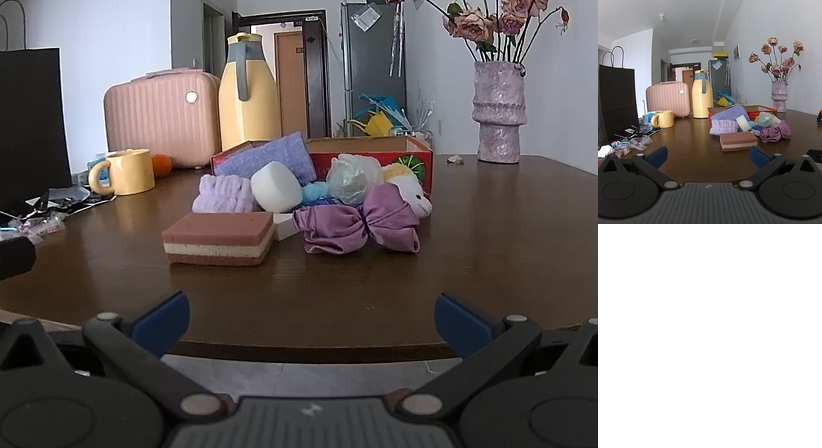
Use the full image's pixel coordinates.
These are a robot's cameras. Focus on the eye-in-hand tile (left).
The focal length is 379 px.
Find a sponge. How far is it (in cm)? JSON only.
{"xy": [219, 238], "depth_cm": 34.7}
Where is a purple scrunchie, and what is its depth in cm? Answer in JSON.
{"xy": [361, 224], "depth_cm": 35.8}
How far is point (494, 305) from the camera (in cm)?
25.7
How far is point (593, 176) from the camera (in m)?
0.653
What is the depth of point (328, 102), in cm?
497.9
